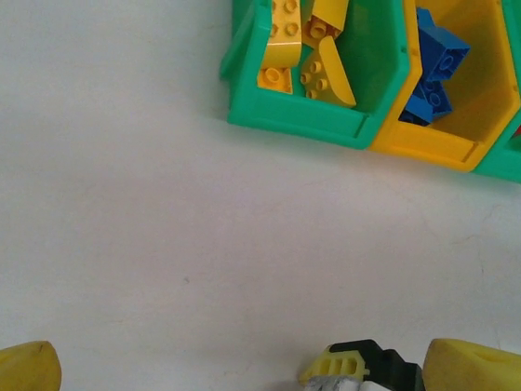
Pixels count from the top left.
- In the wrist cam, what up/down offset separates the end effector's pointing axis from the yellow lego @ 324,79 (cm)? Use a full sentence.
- The TCP, moving up or down in the tool frame to center on the yellow lego @ 324,79, needs to go 4.9 cm up.
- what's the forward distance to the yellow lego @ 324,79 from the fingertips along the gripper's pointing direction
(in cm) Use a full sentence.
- Along the gripper's pointing direction, the yellow lego @ 324,79 lies ahead of the fingertips by 24.7 cm.
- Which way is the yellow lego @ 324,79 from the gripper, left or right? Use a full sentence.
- The yellow lego @ 324,79 lies to the gripper's right.
